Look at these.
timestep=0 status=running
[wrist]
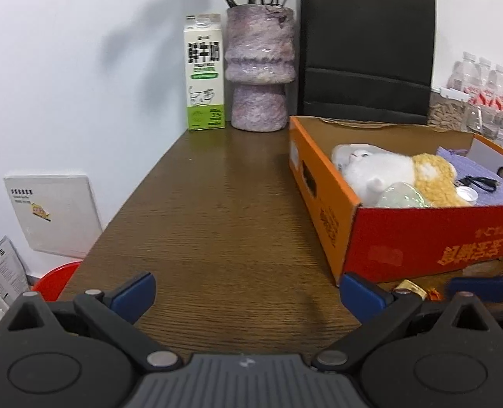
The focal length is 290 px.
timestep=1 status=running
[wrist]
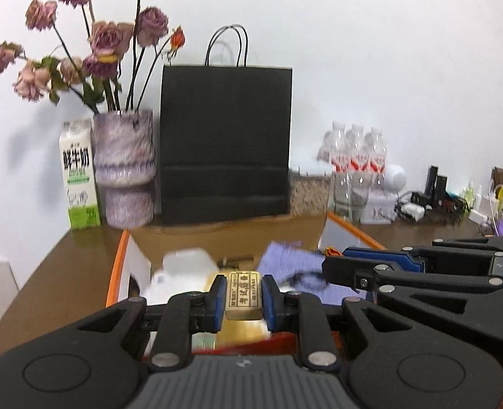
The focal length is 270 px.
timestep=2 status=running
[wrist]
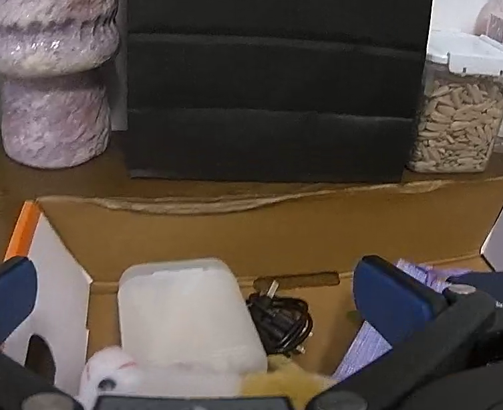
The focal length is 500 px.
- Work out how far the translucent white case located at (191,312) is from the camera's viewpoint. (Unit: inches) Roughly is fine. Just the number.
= 10
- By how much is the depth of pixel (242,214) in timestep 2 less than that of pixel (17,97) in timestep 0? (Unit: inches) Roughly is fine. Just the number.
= 13
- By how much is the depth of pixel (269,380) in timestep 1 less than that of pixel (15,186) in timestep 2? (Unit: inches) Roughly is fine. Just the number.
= 14
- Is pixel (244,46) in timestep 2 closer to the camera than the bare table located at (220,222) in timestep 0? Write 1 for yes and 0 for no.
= 0
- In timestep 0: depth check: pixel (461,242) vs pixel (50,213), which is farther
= pixel (50,213)
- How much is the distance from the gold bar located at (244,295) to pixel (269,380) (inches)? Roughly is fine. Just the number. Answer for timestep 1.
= 3
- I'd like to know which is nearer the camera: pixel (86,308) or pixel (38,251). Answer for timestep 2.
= pixel (38,251)
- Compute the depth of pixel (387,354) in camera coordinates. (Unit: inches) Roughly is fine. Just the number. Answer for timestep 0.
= 2
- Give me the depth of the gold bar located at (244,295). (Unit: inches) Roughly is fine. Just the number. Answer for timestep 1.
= 5
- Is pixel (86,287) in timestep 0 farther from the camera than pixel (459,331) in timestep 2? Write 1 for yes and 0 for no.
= 1
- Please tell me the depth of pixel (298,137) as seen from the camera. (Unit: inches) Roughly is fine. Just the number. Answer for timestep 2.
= 17
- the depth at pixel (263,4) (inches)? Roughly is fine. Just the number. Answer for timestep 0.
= 16
